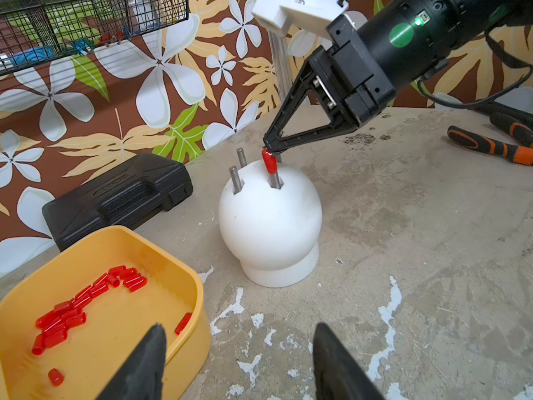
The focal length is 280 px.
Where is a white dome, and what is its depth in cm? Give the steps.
Position in the image: (270, 218)
Edges: (270, 156), (270, 287)
Size in pixels = 287 - 156 = 131 px
True size: about 13.9 cm
Distance = focal length * true size / size in pixels = 280 * 13.9 / 131 = 29.7 cm
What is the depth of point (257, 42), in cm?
80.6
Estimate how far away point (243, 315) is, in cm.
29.4
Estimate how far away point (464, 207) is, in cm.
33.4
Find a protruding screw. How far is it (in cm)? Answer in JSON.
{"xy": [275, 180], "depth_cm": 27.5}
